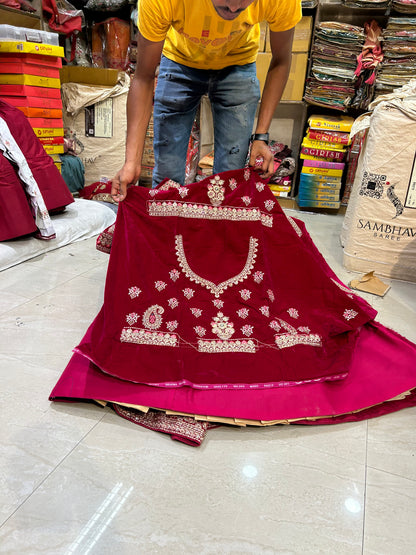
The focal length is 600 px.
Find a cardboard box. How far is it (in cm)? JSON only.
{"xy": [89, 75], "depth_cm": 372.2}
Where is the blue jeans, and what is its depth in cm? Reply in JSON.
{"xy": [183, 110], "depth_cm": 223.6}
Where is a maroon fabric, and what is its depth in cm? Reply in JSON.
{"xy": [240, 300], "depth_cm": 202.6}
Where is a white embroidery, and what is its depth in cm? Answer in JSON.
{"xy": [207, 212], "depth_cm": 207.1}
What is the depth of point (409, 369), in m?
1.884
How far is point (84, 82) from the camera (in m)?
3.763
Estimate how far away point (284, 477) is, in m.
1.655
